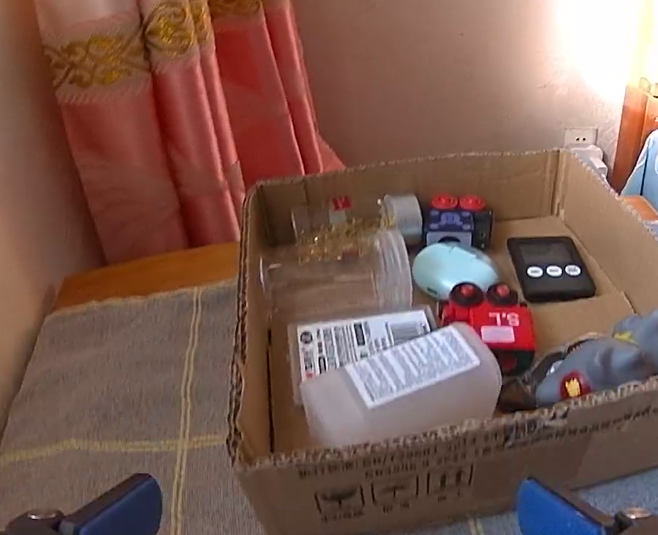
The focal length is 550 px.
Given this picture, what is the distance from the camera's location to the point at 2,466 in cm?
29.6

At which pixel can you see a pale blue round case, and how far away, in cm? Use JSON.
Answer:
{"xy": [454, 269], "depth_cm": 35.2}

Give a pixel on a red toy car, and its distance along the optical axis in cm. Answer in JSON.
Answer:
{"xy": [491, 321], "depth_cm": 29.6}

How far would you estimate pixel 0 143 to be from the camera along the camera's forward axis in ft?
1.307

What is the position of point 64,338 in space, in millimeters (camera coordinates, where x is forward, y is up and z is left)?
(393, -50, 208)

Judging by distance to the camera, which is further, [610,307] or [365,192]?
[365,192]

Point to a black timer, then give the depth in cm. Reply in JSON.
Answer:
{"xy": [551, 269], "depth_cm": 36.2}

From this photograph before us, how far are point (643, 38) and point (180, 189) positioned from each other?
3.000 ft

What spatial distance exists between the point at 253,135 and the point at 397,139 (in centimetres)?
49.2

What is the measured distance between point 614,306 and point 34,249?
1.544 feet

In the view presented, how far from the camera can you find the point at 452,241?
387 millimetres

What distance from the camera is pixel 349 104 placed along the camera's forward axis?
42.37 inches

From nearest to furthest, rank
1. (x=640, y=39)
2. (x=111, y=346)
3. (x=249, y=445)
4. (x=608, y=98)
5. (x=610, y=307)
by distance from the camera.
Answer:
(x=249, y=445), (x=610, y=307), (x=111, y=346), (x=640, y=39), (x=608, y=98)

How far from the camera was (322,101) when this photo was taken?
1.063m

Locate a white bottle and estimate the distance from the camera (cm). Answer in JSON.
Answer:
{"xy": [399, 389], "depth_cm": 22.5}

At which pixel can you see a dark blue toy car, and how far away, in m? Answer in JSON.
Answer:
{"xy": [454, 224], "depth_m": 0.388}

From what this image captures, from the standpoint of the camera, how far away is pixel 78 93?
1.505 feet

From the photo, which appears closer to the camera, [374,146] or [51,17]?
[51,17]

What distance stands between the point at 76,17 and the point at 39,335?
279mm

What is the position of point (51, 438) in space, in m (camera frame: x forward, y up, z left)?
(0.308, -0.104, 0.179)

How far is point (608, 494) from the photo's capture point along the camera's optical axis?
0.245 meters

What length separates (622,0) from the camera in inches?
36.40

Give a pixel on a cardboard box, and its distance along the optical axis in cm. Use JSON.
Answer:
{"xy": [494, 459], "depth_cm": 21.6}
